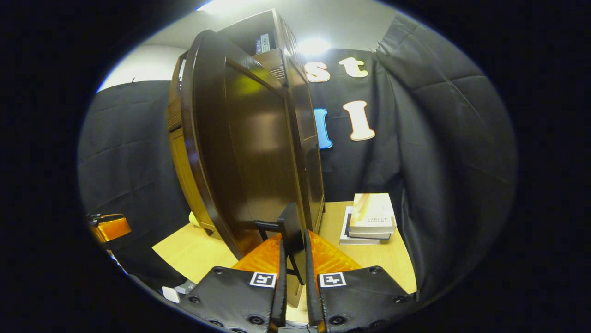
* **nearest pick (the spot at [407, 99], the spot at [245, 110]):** The spot at [245, 110].
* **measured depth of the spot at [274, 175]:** 8.0 inches.
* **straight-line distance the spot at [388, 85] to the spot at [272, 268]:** 49.9 inches.
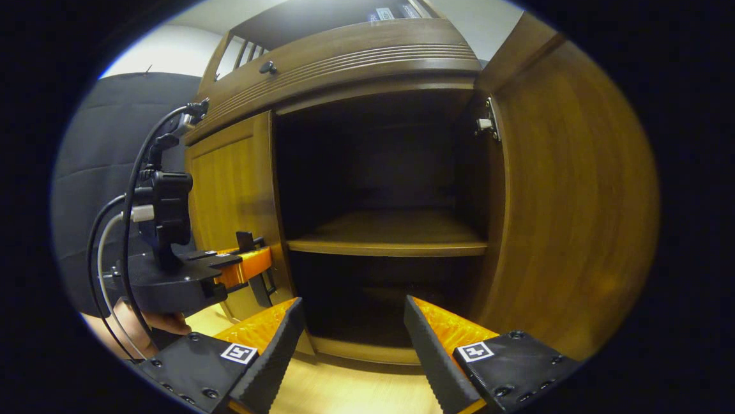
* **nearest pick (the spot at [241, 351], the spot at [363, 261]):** The spot at [241, 351].
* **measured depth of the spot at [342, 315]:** 18.1 inches.
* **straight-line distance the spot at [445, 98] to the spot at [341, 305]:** 23.0 inches.
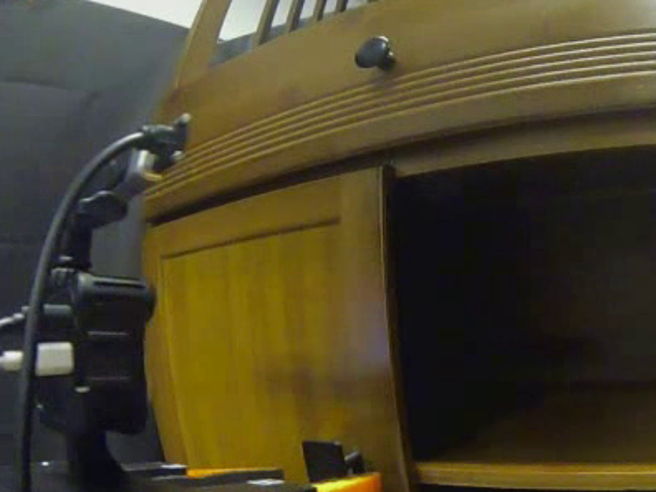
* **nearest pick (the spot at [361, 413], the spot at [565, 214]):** The spot at [361, 413].
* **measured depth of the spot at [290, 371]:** 14.1 inches.
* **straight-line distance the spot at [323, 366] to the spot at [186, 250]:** 7.0 inches.
